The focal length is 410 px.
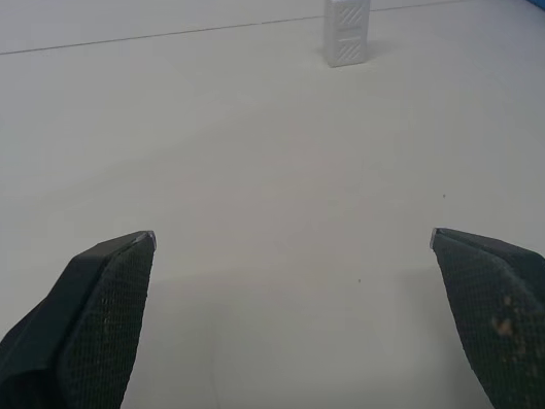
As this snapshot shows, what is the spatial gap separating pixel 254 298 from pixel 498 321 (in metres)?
0.065

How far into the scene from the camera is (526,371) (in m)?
0.067

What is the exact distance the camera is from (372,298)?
11.7cm

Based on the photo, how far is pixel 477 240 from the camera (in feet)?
0.284

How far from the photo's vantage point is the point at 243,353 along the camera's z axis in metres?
0.108

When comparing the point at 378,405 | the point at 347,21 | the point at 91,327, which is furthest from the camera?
the point at 347,21

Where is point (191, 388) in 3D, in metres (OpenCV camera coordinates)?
(-0.020, 0.046, 0.100)

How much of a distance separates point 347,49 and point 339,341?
6.52 inches

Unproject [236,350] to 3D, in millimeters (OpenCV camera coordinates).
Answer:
(-10, 39, 108)

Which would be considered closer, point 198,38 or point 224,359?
point 224,359

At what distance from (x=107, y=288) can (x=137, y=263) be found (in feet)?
0.058

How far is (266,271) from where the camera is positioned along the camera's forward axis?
0.414 ft

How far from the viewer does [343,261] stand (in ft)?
0.420

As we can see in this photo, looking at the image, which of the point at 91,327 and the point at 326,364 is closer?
the point at 91,327

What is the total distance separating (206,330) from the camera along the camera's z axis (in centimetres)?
11.1

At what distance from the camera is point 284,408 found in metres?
0.099

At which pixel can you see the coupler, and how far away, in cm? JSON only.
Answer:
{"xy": [346, 27], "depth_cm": 21.2}

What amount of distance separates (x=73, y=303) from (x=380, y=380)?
0.075 metres
